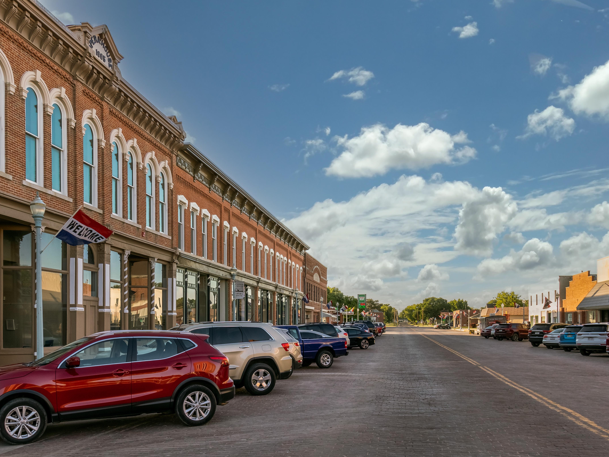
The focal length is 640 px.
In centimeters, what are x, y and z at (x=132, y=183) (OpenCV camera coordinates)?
(-757, -196, 2797)

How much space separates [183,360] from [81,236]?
655 centimetres

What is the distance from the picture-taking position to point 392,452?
848cm

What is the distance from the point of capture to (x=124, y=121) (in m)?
27.2

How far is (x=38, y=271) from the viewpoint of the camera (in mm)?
14353

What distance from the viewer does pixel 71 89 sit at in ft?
75.5

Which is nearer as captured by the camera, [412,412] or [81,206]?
[412,412]

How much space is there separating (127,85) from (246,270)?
2393 centimetres

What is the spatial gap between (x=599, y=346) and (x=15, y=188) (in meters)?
27.8

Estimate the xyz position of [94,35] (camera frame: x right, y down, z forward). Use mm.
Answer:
(-8024, -7395, 24345)

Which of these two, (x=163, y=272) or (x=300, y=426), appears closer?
(x=300, y=426)

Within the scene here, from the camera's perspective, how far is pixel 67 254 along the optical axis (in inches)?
874

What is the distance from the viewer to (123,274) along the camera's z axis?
26.5 meters

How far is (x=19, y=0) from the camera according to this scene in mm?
18915

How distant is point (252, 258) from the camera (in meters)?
50.6

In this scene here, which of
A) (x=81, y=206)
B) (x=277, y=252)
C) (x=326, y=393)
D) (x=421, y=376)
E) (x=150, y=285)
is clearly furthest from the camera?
(x=277, y=252)

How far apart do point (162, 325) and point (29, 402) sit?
2150 cm

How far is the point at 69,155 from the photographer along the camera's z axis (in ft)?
74.2

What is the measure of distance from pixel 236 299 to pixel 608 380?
20.9 m

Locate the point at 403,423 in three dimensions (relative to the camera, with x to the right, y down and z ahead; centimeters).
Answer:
(162, 322, 1069)

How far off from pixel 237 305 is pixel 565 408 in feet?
107

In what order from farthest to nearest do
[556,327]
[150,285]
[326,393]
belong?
[556,327] → [150,285] → [326,393]

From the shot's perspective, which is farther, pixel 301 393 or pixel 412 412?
pixel 301 393
